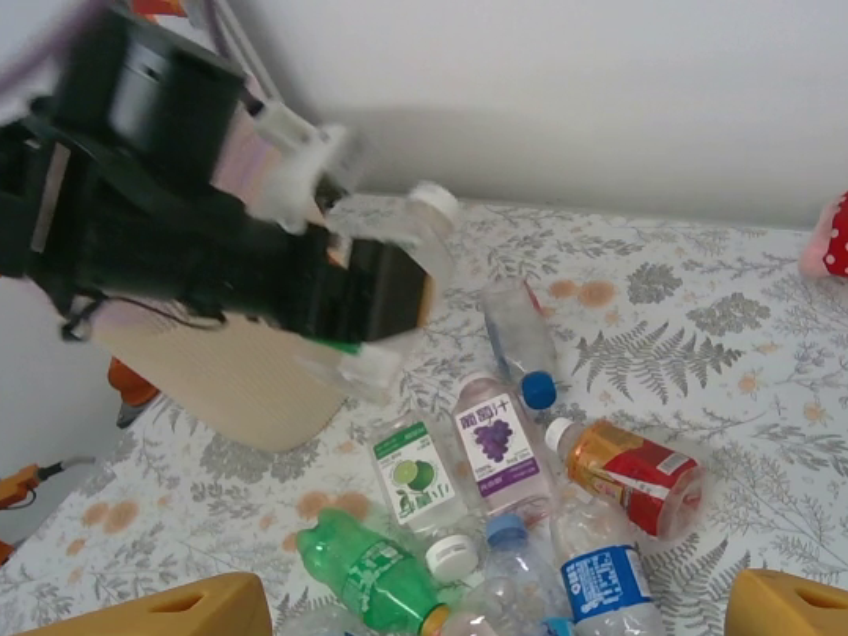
Should the operator aim the camera further right or left to push the red-label bottle at pixel (634, 469) out of the frame sooner? -> Left
If the two vertical halves of the frame changed places, would the red-label bottle at pixel (634, 469) be found to the left of the centre line? -> Yes
